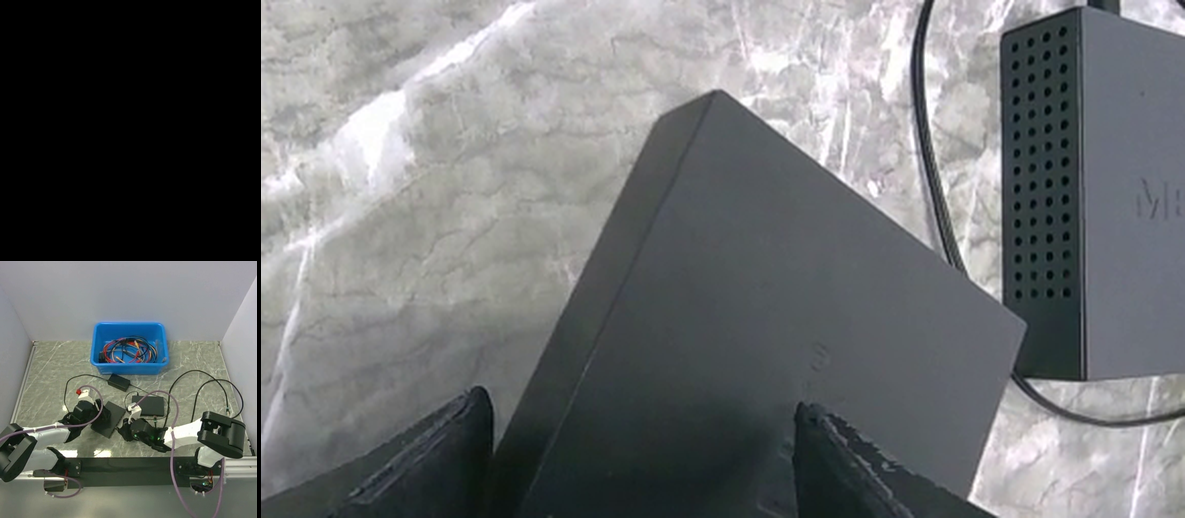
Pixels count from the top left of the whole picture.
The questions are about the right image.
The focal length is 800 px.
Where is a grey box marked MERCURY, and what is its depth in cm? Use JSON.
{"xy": [1163, 218], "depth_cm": 22.5}
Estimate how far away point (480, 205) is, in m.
0.153
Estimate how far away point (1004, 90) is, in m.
0.227
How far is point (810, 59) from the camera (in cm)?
19.3
